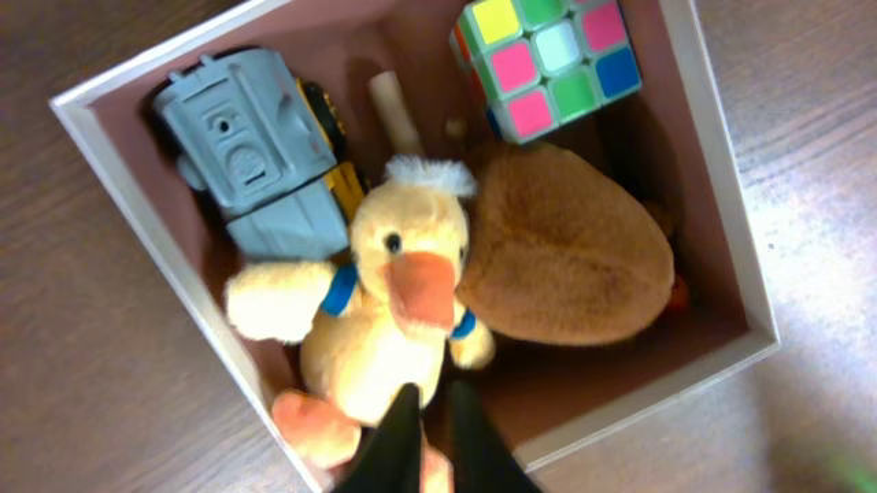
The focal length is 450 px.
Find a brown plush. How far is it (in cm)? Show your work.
Pixel: (567, 280)
Endpoints: (471, 238), (671, 253)
Size in the image = √((671 - 471)² + (253 - 238)²) = 201 px
Real size ≈ 7.6 cm
Depth = focal length · real size / size in the image = 450 · 7.6 / 201 = 17.0 cm
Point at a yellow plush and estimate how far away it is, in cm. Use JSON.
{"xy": [373, 347], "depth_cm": 17.7}
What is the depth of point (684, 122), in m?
0.167
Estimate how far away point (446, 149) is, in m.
0.230
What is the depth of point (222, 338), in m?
0.156
